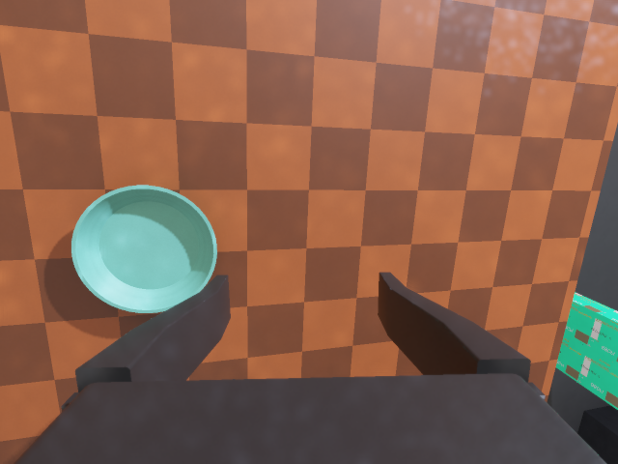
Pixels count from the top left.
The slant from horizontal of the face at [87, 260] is 48 deg.
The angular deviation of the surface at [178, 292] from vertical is 43 deg.
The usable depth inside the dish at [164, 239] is 10 mm.
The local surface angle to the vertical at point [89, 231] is 43 deg.
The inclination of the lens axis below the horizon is 69 deg.
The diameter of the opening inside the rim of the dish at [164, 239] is 72 mm.
